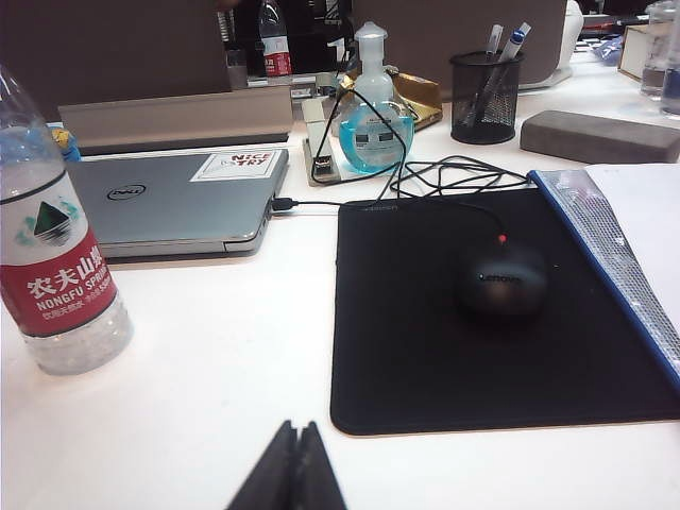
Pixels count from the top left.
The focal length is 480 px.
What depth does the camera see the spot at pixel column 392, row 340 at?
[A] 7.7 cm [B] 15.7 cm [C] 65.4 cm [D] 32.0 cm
D
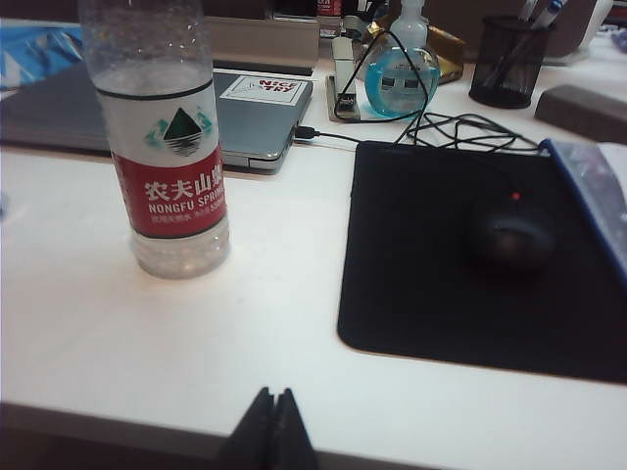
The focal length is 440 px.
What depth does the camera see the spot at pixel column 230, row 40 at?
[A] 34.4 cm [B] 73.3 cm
B
